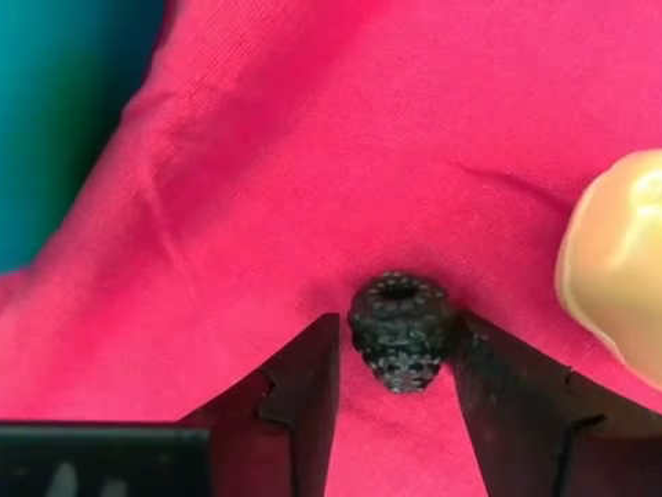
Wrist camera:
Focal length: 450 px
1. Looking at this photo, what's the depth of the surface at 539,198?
about 10.1 centimetres
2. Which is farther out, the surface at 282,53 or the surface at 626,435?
the surface at 282,53
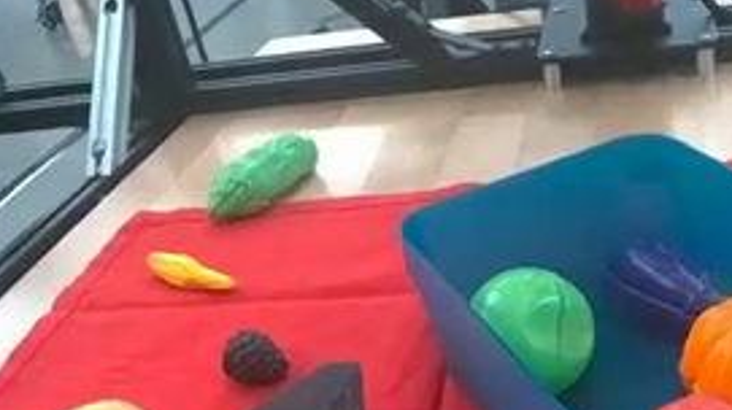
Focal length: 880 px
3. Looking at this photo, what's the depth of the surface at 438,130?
about 60.3 centimetres
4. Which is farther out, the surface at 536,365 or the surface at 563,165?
the surface at 563,165
